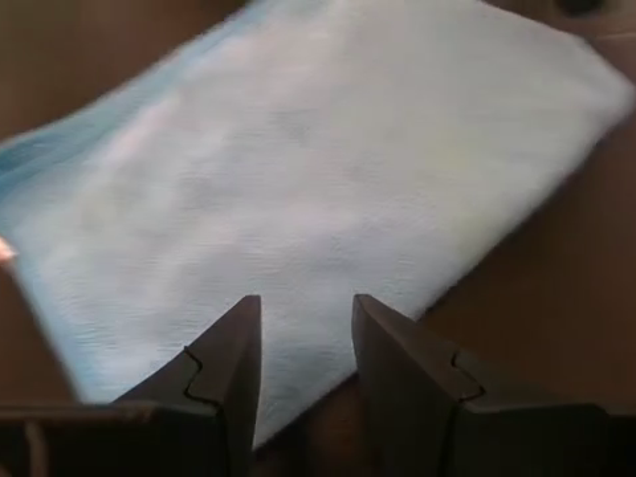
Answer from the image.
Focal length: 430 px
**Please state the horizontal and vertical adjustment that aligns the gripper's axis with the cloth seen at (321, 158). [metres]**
right by 0.009 and up by 0.030

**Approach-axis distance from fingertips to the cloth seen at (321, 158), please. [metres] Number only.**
0.063

